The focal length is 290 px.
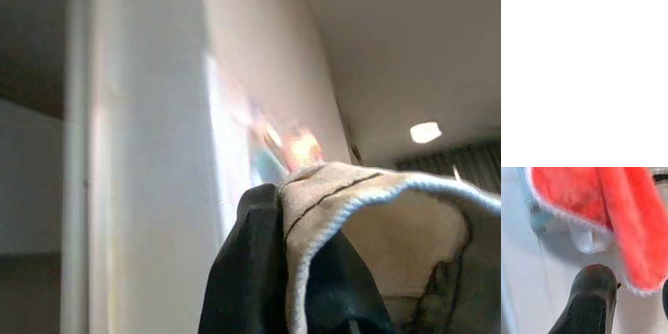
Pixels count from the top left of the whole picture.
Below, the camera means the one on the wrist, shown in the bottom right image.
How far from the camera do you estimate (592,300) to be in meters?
0.074

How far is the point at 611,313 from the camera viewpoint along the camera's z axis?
0.267 ft

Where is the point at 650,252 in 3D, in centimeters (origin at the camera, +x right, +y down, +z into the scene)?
(8.0, 0.2, 33.7)

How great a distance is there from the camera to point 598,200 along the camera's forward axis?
1.127 feet

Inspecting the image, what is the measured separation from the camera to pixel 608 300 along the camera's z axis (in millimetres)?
81

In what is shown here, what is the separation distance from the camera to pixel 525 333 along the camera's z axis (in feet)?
1.297

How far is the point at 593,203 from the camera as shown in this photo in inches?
13.41

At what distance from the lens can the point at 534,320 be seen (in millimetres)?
402

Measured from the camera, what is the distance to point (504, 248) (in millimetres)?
388

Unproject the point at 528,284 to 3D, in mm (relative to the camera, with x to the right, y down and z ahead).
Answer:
(-76, 47, 400)

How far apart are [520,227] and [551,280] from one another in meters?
0.086

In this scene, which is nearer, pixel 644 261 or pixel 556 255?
pixel 644 261

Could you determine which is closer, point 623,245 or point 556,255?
point 623,245

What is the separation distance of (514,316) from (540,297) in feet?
0.141

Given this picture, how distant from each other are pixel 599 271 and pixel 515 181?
32.7cm

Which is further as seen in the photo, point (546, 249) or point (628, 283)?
point (546, 249)

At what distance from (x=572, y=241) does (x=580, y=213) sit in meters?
0.106
